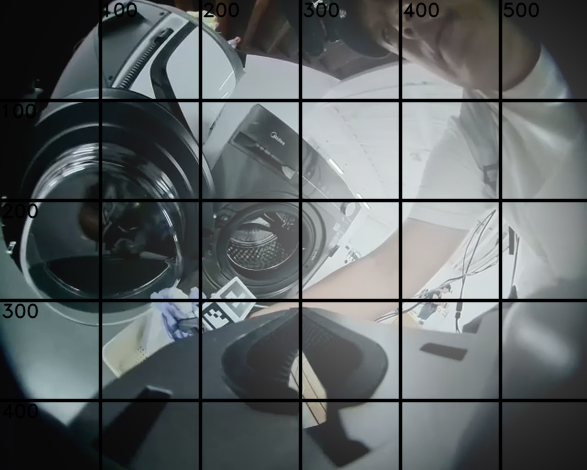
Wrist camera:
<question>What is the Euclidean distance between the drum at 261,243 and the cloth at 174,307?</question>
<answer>0.754 m</answer>
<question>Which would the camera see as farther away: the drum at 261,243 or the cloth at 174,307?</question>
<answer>The drum</answer>
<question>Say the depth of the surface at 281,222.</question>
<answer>0.961 m</answer>
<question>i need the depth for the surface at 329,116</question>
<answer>2.041 m</answer>
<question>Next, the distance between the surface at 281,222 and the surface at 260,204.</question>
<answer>0.559 m</answer>
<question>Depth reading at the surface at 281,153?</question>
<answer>0.347 m</answer>
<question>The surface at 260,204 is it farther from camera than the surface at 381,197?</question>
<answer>No</answer>
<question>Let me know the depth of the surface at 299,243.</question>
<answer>0.643 m</answer>
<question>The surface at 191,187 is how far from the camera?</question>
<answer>0.220 m</answer>
